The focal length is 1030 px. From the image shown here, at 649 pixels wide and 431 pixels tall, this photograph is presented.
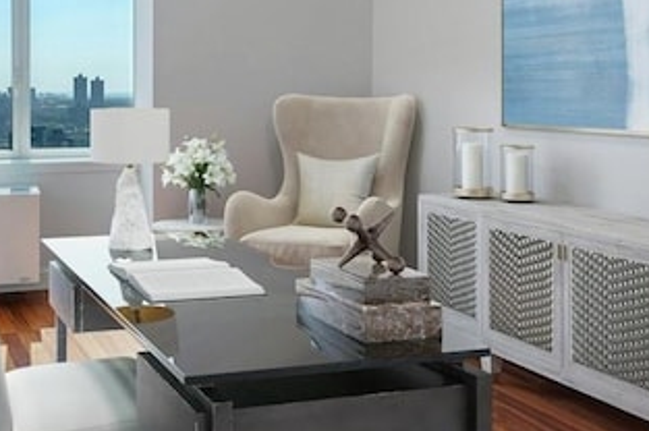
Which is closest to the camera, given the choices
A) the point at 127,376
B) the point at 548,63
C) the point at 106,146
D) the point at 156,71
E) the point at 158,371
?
the point at 158,371

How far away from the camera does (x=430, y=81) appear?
5216 mm

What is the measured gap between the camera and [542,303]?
3736 millimetres

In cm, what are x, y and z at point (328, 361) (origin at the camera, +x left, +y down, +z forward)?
(-1, 26, 183)

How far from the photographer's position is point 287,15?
5649 millimetres

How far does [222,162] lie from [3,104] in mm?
1675

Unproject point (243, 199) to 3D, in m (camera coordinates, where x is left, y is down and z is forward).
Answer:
(0.40, -0.08, 5.06)

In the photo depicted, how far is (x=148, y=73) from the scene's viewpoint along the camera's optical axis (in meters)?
5.56

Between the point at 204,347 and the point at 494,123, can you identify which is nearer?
the point at 204,347

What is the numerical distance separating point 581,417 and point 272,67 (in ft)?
9.06

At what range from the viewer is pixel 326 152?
5413mm

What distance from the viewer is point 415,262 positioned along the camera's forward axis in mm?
5579

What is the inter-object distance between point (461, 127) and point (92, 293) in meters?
2.67

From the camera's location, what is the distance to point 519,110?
14.7ft

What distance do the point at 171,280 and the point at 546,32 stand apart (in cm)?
236

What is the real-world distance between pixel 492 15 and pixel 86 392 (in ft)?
9.71

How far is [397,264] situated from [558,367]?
1.85 metres

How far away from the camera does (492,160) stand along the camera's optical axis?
4.65 m

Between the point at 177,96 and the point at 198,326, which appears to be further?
the point at 177,96

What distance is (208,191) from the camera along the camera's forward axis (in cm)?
528

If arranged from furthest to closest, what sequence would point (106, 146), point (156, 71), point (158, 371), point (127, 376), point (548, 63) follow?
1. point (156, 71)
2. point (548, 63)
3. point (106, 146)
4. point (127, 376)
5. point (158, 371)

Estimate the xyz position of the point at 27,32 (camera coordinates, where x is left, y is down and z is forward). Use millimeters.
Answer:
(1742, -1078, 5929)
